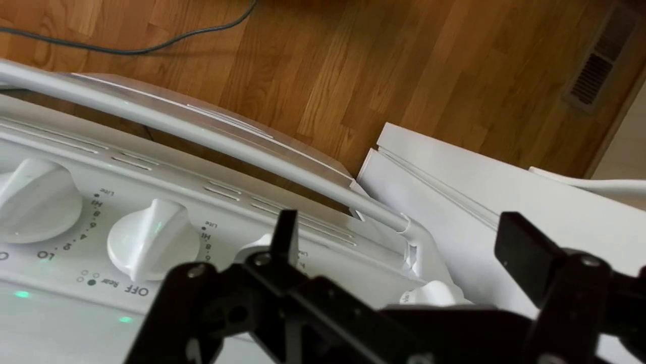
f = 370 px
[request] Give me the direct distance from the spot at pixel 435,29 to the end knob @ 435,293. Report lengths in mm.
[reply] 1001 mm.
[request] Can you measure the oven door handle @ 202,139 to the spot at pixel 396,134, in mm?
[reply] 755 mm.
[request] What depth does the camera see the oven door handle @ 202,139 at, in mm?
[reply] 306 mm.
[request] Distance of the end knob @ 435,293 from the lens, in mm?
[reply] 280 mm.
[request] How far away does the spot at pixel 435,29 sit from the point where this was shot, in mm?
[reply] 1091 mm.
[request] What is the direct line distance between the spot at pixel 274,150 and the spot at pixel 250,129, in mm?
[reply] 144 mm.
